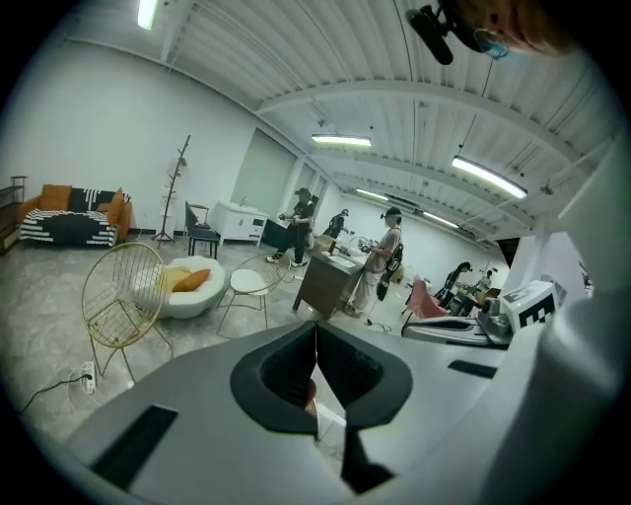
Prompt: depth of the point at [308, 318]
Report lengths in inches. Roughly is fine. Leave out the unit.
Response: 67

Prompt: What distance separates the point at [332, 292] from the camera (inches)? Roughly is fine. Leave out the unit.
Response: 58

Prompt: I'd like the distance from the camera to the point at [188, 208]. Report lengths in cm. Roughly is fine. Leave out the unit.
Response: 143

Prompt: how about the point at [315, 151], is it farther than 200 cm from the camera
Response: yes

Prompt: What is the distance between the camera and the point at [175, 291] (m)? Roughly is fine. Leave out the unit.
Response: 0.90

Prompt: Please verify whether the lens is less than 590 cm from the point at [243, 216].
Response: yes

